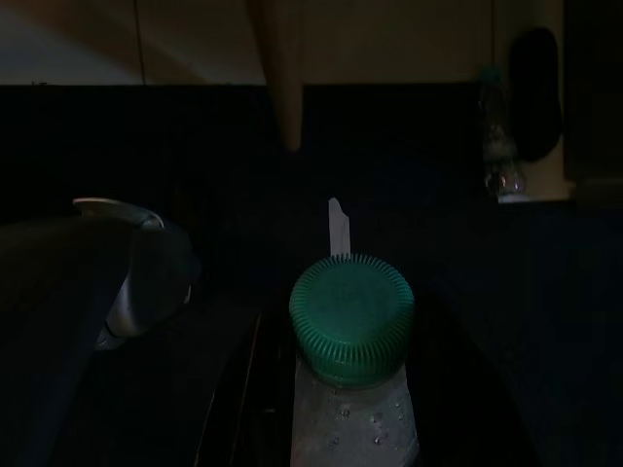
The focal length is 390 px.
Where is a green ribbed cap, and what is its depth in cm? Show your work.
Position in the image: (351, 302)
Opposite edges: (292, 321), (412, 321)
Size in pixels = 412 - 292 = 120 px
True size ≈ 2.5 cm
Depth = focal length * true size / size in pixels = 390 * 2.5 / 120 = 8.1 cm
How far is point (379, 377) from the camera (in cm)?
7.9
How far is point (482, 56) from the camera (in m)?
0.589
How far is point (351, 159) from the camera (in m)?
0.581
